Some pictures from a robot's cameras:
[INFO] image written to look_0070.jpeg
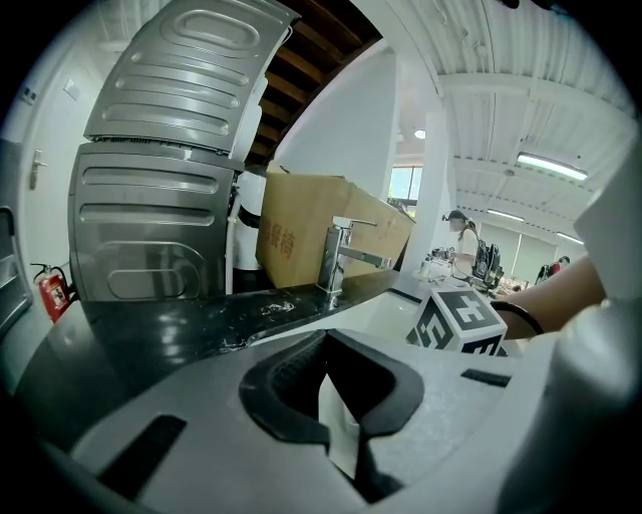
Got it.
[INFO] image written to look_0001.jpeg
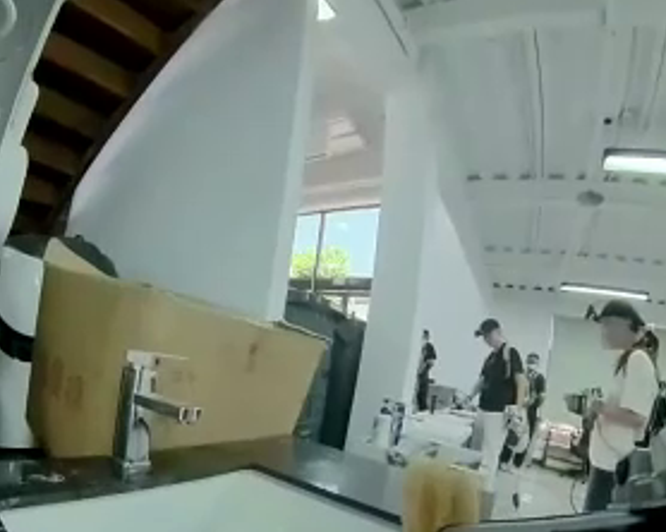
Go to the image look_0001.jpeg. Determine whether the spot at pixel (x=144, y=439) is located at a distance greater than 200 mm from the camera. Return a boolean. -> true
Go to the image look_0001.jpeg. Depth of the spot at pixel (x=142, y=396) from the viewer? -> ~416 mm
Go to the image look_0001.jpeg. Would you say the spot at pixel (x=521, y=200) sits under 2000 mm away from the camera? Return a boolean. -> false
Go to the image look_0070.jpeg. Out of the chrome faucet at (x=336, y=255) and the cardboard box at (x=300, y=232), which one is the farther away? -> the cardboard box
